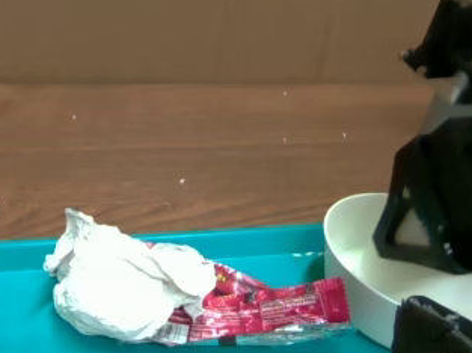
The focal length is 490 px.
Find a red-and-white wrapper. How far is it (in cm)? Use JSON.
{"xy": [257, 314], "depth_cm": 28.0}
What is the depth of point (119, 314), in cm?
26.4
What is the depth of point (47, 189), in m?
0.416
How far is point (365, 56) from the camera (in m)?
0.656
